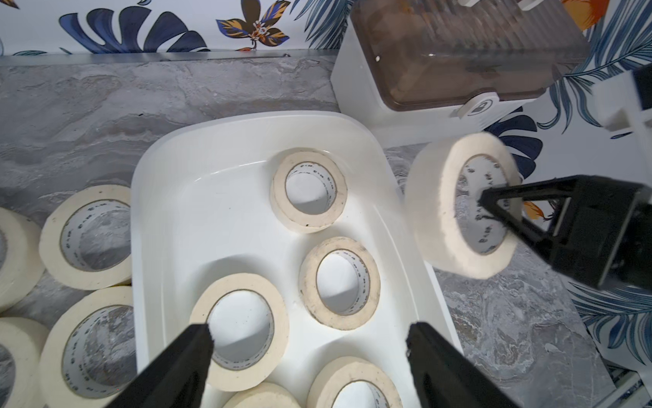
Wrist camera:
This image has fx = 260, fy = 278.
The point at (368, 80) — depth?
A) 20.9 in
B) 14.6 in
B
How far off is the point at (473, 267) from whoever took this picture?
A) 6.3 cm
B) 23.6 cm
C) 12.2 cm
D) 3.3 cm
B
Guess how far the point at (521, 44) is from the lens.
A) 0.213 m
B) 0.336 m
B
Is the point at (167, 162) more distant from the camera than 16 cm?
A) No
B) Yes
B
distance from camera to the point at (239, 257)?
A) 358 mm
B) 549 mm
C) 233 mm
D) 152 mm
A
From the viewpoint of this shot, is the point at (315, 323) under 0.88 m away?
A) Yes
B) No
A
